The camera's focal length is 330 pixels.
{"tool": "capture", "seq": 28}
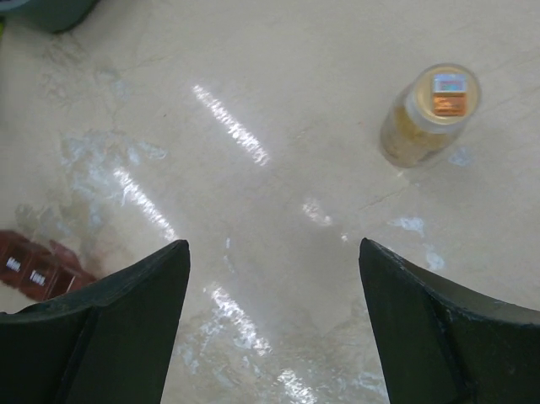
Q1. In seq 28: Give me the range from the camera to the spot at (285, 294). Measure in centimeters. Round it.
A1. 29 cm

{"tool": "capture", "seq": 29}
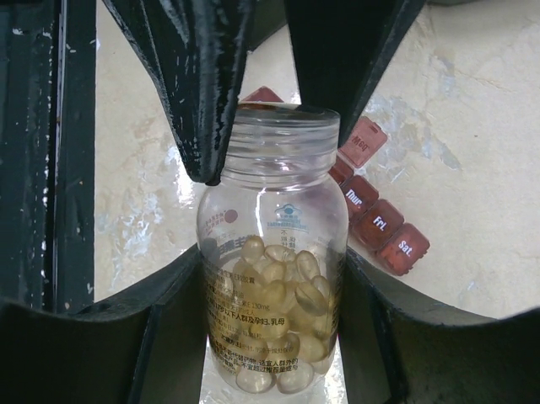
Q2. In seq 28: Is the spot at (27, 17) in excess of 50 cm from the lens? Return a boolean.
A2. False

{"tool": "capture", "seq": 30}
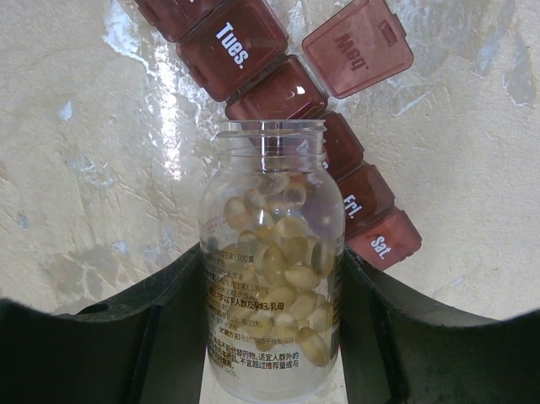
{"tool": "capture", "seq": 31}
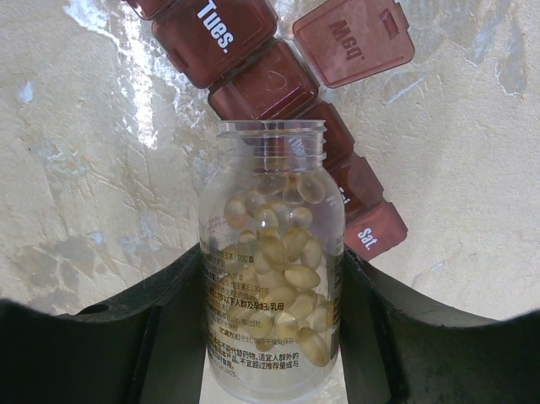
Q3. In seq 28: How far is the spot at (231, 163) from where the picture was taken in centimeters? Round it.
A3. 31 cm

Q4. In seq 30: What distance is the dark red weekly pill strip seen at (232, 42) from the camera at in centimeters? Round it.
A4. 13 cm

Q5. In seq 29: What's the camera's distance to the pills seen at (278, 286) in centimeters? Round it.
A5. 10 cm

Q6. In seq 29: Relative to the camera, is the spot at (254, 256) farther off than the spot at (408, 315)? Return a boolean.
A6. True

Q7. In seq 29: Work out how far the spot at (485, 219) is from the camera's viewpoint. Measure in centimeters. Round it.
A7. 30 cm

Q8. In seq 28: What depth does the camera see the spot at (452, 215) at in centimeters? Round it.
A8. 28 cm

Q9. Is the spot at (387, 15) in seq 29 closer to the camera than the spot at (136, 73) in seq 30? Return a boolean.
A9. True

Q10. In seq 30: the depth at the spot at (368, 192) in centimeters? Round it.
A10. 15 cm

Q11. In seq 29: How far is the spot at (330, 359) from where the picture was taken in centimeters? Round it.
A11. 12 cm

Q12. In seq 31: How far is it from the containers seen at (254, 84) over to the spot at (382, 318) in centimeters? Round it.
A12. 10 cm

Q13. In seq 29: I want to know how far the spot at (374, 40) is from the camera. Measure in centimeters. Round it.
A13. 9 cm

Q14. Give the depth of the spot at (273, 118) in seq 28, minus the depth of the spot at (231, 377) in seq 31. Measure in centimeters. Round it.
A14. 20 cm

